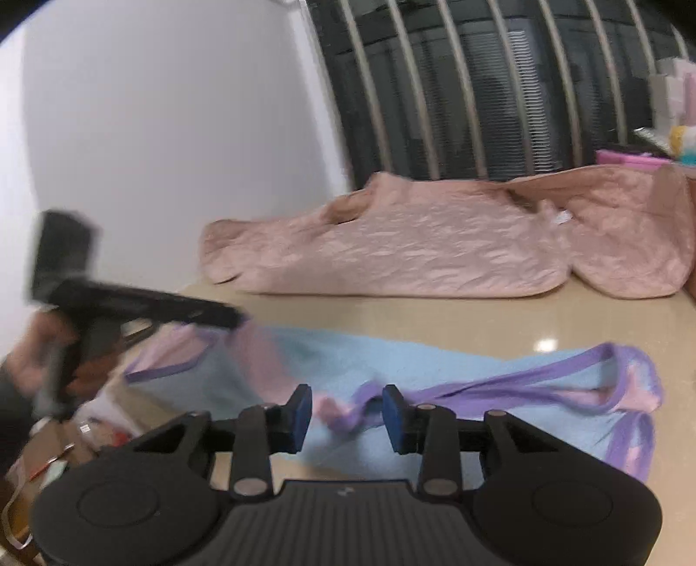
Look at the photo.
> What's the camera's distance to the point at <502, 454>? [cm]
Somewhere near 6.4 centimetres.
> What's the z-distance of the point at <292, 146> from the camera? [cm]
Around 90.0 centimetres.
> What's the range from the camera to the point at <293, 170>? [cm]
Around 92.2 centimetres.
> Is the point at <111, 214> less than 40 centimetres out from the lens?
No
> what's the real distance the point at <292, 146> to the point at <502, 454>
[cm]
Around 102.8 centimetres.
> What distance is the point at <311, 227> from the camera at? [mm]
It's roughly 691 millimetres from the lens.
